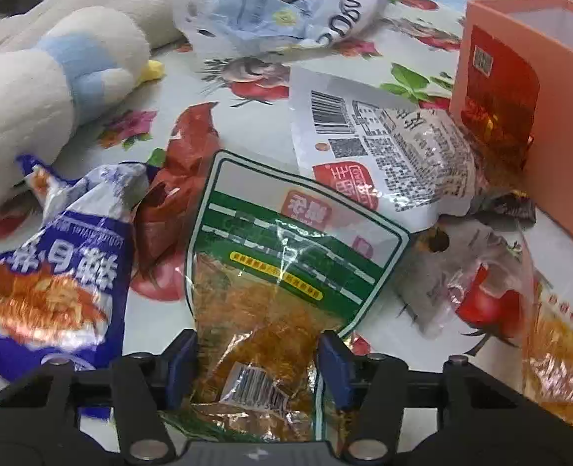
[request] The green-and-white snack packet at (285, 259) — depth in centimetres? No need to be exact.
[reply] ~17cm.
[request] Given the blue packet at (57, 284) and the plush toy at (27, 100), return the one farther from the camera.
[reply] The plush toy.
[request] Camera distance of pixel (561, 171) in centimetres? No need to be exact.
[reply] ~20cm.
